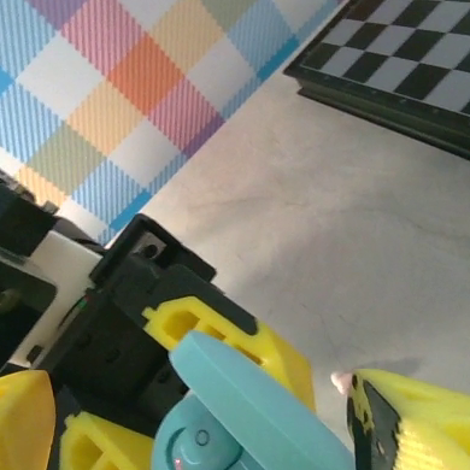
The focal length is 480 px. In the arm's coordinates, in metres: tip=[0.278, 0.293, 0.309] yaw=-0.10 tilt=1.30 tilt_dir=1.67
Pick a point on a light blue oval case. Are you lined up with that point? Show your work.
Light blue oval case: pixel (282, 454)
Going straight down, the gripper lands at: (231, 413)
Error right in the image ≈ 0.008 m
Error up in the image ≈ -0.009 m
Image right, in the arm's axes = (cos(yaw), sin(yaw)) = (cos(-0.10), sin(-0.10)) = (0.995, -0.100)
Image up, in the arm's axes = (-sin(yaw), cos(yaw)) = (0.100, 0.995)
Move = error right × image right + error up × image up = 0.008 × (0.995, -0.100) + (-0.009) × (0.100, 0.995) = (0.007, -0.010) m
New position = tip + move = (0.278, 0.293) + (0.007, -0.010) = (0.285, 0.283) m
Length of the move = √(0.007² + (-0.010)²) = 0.012 m
Lined up (within 0.02 m)? 0.012 < 0.02, so yes
